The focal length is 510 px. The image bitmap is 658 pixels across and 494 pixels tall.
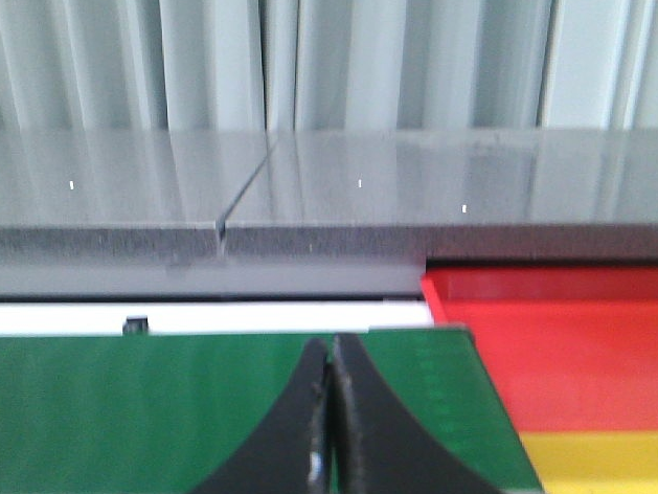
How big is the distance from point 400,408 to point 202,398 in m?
0.255

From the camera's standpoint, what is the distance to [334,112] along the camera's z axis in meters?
1.065

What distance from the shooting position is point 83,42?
1.004 metres

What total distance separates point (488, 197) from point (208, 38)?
0.678 metres

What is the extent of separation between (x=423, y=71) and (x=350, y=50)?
150 mm

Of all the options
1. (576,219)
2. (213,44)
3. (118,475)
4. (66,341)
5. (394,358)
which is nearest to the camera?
(118,475)

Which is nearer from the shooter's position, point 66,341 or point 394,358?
point 394,358

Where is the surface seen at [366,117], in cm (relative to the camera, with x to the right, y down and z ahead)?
(7.8, -26.7, 105.2)

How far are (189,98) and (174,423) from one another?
87.9cm

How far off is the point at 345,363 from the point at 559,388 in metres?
0.381

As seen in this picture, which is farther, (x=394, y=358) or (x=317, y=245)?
(x=317, y=245)

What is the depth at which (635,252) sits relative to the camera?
1.708 feet

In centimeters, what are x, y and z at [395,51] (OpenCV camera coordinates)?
(13.0, -38.0, 99.4)

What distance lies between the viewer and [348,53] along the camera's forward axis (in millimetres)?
1012

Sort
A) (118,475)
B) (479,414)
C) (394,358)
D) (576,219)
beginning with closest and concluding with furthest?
(118,475) < (479,414) < (394,358) < (576,219)

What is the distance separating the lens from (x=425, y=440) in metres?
0.074

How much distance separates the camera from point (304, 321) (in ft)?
1.758

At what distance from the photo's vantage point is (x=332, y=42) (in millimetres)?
1007

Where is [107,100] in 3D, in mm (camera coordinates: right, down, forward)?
(-458, -301, 1064)

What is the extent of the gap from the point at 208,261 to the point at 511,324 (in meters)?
0.318

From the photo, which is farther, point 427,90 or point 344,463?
point 427,90

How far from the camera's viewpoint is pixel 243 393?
12.49 inches

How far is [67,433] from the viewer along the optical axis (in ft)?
0.947
